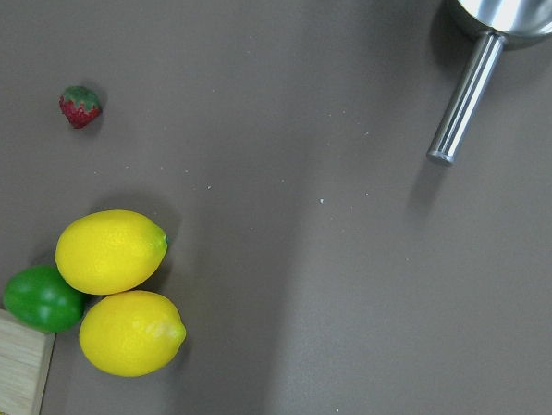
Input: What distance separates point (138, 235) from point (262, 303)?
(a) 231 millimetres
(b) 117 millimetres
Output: b
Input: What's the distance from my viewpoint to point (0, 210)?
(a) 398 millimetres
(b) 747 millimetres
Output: a
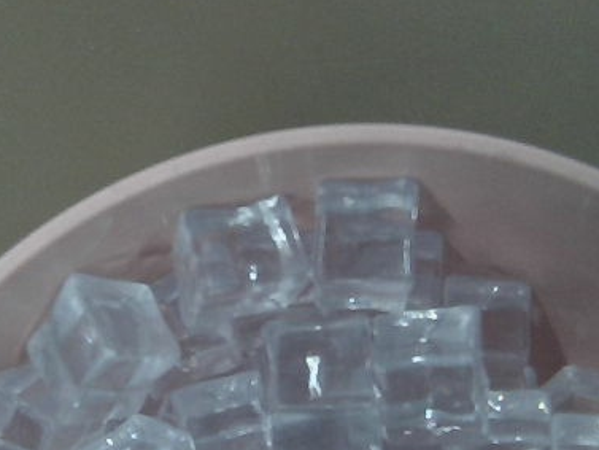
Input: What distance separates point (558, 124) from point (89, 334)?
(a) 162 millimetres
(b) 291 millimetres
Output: a
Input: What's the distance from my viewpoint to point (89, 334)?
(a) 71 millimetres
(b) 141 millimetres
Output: b
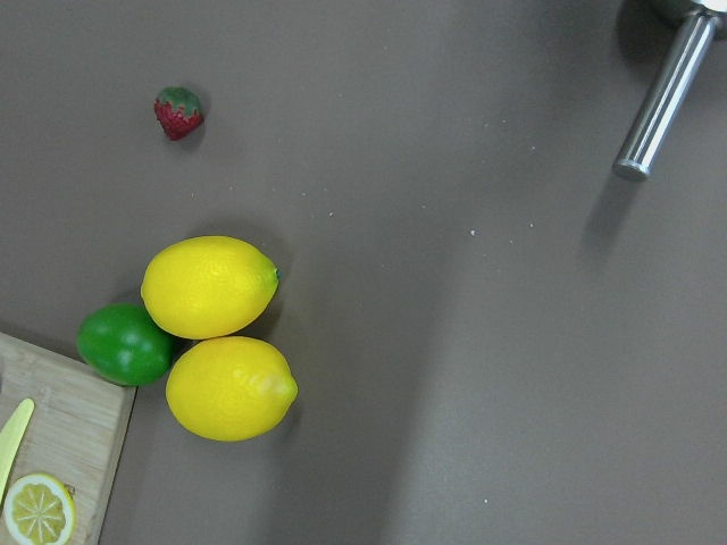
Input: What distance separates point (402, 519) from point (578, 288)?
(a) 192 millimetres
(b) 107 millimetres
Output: a
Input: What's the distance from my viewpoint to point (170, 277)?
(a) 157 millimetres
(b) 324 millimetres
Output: b
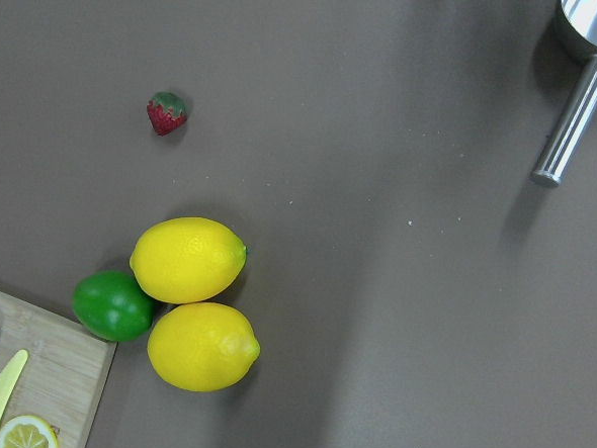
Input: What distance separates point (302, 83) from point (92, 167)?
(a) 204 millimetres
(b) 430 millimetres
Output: a
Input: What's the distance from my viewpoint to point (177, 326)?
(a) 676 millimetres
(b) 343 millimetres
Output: b
